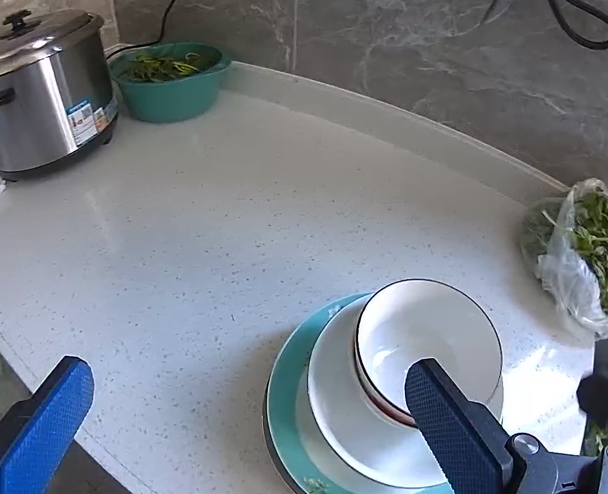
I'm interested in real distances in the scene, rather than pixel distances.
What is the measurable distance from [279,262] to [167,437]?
0.695 ft

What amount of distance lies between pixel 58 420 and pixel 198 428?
238 mm

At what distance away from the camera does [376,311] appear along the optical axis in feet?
0.861

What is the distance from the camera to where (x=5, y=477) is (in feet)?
0.157

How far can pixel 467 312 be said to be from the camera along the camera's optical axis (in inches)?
10.65

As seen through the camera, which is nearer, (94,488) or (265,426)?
(265,426)

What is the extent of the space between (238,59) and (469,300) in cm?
58.3

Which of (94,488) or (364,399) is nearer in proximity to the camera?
(364,399)

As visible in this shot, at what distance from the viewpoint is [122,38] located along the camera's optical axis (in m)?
0.732

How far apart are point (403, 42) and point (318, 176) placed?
0.236 meters

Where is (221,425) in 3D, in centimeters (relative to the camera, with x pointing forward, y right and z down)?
(28.8, -6.6, 15.1)

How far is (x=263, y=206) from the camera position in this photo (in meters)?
0.459

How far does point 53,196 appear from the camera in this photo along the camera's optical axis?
46.0cm

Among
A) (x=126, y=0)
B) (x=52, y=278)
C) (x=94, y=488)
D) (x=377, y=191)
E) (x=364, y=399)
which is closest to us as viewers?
(x=364, y=399)

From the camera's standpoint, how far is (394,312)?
27.6 centimetres

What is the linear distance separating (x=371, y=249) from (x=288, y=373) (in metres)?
0.188

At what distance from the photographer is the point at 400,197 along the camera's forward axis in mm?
480

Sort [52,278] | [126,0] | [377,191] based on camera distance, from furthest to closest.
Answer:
[126,0]
[377,191]
[52,278]

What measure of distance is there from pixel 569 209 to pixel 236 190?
0.426 metres

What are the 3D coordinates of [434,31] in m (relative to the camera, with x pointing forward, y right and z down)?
(0.439, 0.188, -0.291)

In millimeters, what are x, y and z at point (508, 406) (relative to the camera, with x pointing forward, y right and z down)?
(300, 199, 147)

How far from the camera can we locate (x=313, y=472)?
23.5 cm
